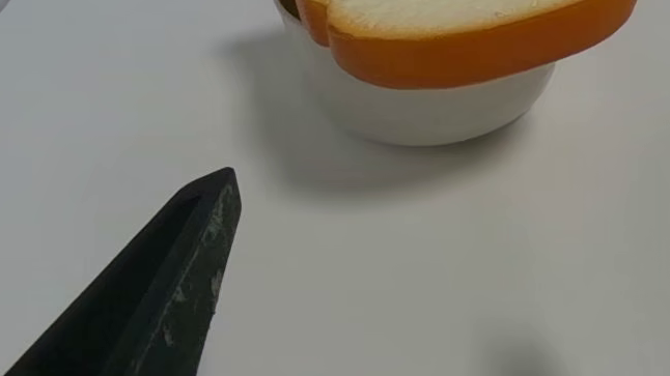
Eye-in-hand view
[request] The spot at column 82, row 138 or the spot at column 349, row 198, farther from camera? Answer in a sentence.
[reply] In terms of distance to the camera, between the spot at column 82, row 138 and the spot at column 349, row 198 the larger belongs to the spot at column 82, row 138.
[request] Please determine how far apart the spot at column 179, row 249 and the spot at column 532, row 186 are. Answer in a sentence.
[reply] The direct distance between the spot at column 179, row 249 and the spot at column 532, row 186 works out to 16.6cm.
[request] The spot at column 397, row 107 — depth? Answer in a sentence.
[reply] From where the picture was taken, the spot at column 397, row 107 is about 23.4cm away.
[request] The spot at column 532, row 186 vs the spot at column 179, row 249, which is nearer the lens? Answer in a sentence.
[reply] Measured from the camera, the closer of the spot at column 532, row 186 and the spot at column 179, row 249 is the spot at column 179, row 249.
[request] How far are the spot at column 82, row 138 and the spot at column 309, row 59 from each other? Answer in a sentence.
[reply] A straight line from the spot at column 82, row 138 to the spot at column 309, row 59 would be 12.3cm long.
[request] What's the length of the vector from the spot at column 515, row 254 to the spot at column 349, row 198? Answer in a sentence.
[reply] The direct distance between the spot at column 515, row 254 and the spot at column 349, row 198 works out to 6.7cm.
[request] Quick one: depth of the spot at column 515, row 254? Answer in a sentence.
[reply] The picture puts the spot at column 515, row 254 at a depth of 21.7cm.
